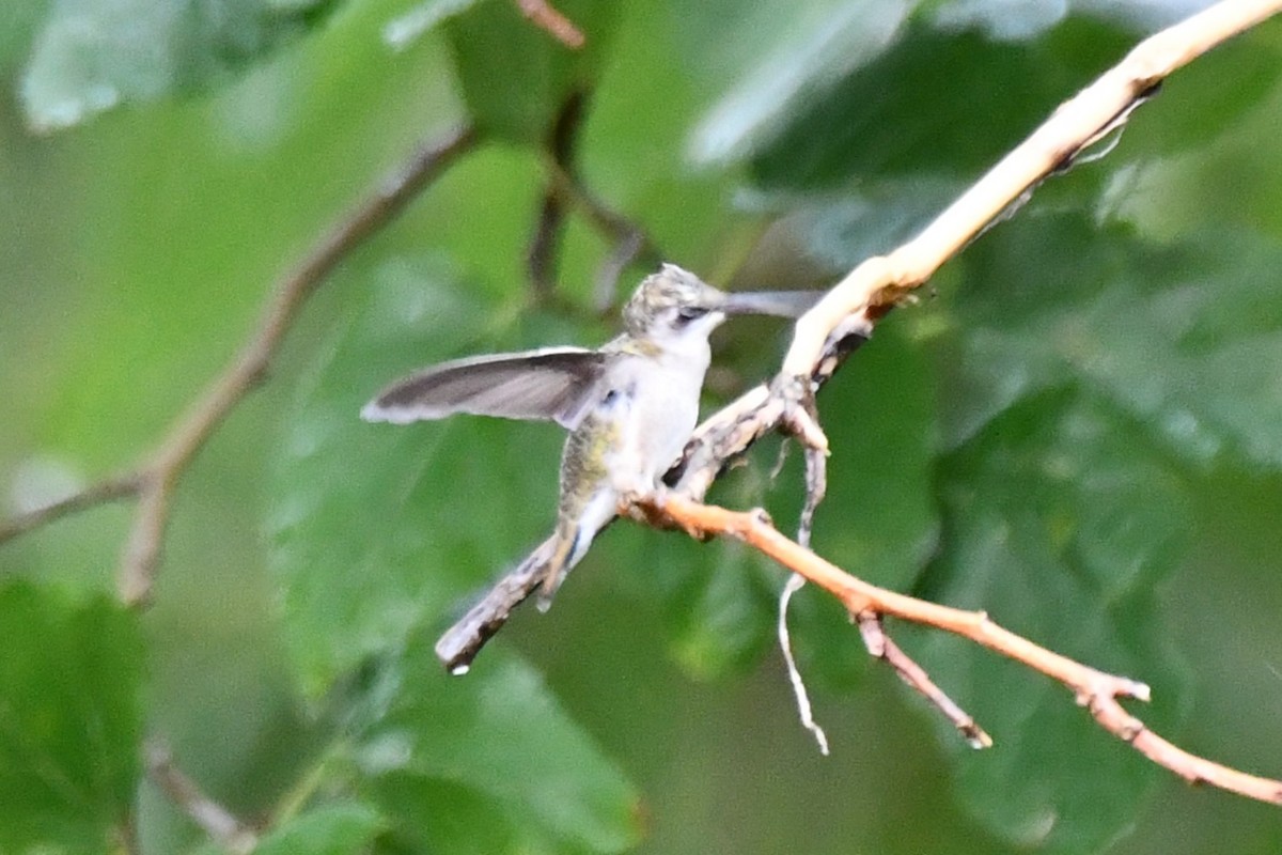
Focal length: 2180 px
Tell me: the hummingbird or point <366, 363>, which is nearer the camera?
hummingbird
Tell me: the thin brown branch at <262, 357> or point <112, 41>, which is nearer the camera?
point <112, 41>
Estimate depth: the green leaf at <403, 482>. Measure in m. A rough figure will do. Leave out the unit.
0.46
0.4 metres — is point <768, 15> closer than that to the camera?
no
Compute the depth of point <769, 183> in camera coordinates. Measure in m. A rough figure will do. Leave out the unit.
0.49
